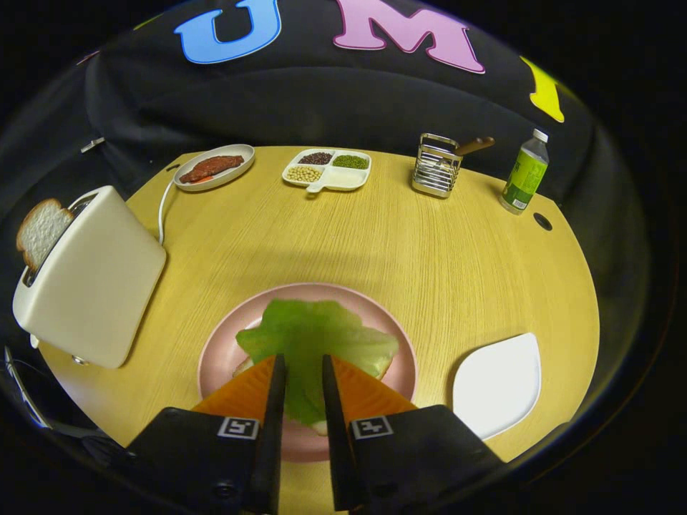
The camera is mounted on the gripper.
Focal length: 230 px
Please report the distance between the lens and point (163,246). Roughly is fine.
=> 0.31m
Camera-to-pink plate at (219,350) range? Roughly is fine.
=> 0.18m
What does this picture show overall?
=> A gripper holds lettuce over a pink plate on a wooden table set with a toaster, a bottle, and several dishes of food.
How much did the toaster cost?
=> Can't tell from the photo.
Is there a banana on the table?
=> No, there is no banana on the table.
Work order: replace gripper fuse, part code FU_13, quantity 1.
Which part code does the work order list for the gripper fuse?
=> The part code listed is FU_13.
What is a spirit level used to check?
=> It checks whether a surface is perfectly horizontal or vertical.
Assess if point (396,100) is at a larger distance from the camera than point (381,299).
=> yes
